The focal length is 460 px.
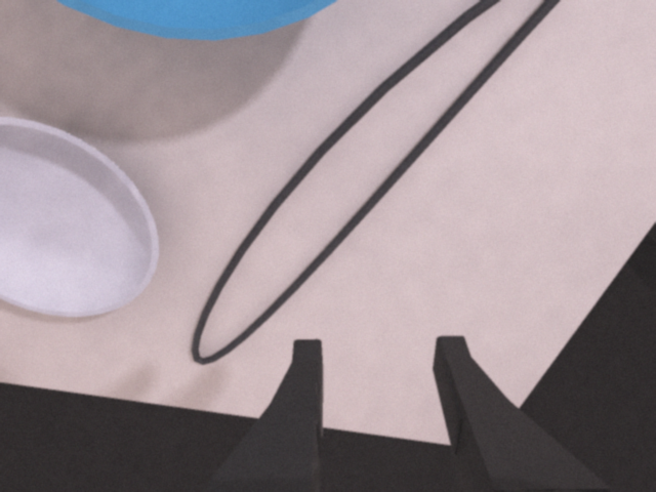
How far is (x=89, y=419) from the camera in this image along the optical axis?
1.57 m

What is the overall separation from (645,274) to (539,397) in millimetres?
1016

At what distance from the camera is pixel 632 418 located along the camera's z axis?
161.2 cm

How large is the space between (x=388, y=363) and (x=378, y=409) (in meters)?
0.04

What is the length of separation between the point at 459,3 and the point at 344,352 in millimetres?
195

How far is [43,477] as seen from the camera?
5.762ft

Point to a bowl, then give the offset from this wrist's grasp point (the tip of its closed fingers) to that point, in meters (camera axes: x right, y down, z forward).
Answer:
(69, 224), offset (-0.141, -0.041, 0.097)

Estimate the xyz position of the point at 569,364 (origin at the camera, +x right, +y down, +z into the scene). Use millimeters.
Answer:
(760, 373, 1456)

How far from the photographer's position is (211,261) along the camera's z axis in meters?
0.24

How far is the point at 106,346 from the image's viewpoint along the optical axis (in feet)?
0.91

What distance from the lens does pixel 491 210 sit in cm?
23.0

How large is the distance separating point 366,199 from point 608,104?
0.372 ft

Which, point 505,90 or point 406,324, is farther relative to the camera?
point 406,324

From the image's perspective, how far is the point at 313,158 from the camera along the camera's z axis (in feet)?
0.69

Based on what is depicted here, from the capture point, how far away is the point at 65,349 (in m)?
0.28

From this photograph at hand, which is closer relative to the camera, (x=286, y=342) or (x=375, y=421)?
(x=286, y=342)

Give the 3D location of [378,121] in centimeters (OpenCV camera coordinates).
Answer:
(2.2, -5.5, 20.5)

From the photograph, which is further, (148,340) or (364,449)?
(364,449)
